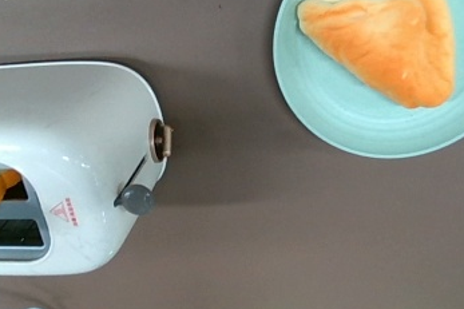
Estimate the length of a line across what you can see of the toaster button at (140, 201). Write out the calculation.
True size ≈ 2.4 cm
Endpoints: (122, 193), (152, 206)
Size in pixels = √((152 − 122)² + (206 − 193)²) = 33 px
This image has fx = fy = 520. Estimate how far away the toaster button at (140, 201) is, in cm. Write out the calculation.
Distance from the camera = focal length × true size ÷ size in pixels = 520 × 2.4 ÷ 33 = 37.8 cm
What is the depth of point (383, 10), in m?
0.385
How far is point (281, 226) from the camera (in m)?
0.545
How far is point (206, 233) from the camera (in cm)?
56.3
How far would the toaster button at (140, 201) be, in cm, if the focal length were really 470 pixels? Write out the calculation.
Distance from the camera = focal length × true size ÷ size in pixels = 470 × 2.4 ÷ 33 = 34.2 cm
